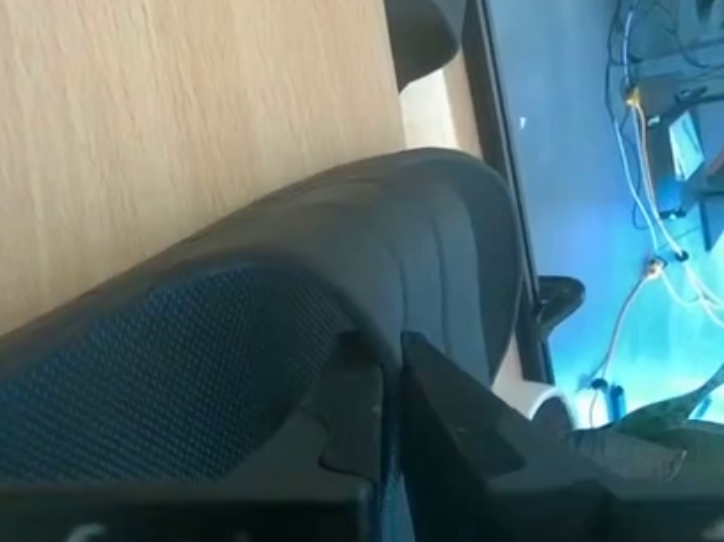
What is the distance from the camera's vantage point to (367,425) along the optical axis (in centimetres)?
6.9

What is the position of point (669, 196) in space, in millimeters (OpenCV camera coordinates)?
(1600, -389, 3047)

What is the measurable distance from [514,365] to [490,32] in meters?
0.285

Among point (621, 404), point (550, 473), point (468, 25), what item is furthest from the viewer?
point (621, 404)

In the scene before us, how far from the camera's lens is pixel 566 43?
7.760 feet

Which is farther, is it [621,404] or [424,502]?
[621,404]

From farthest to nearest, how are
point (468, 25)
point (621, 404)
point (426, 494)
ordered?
point (621, 404) > point (468, 25) > point (426, 494)

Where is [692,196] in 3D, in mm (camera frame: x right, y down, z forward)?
(1742, -394, 3087)

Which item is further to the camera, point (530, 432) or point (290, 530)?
point (530, 432)

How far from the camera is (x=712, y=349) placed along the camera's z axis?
12.053ft

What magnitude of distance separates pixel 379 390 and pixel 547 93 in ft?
7.882

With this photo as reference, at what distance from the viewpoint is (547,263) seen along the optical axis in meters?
2.293

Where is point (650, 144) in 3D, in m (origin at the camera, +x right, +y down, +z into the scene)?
(1.457, -0.640, 2.959)

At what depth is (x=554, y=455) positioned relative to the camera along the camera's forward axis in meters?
0.063

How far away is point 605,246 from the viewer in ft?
8.719

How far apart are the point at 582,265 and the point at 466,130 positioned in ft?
7.287

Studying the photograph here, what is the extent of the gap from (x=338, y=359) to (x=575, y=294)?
0.493 m

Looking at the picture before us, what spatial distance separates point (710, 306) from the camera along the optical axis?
3593mm

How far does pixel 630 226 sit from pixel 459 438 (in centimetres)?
306.6

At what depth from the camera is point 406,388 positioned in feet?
0.303

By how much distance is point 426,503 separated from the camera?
86 mm

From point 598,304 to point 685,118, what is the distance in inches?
46.00
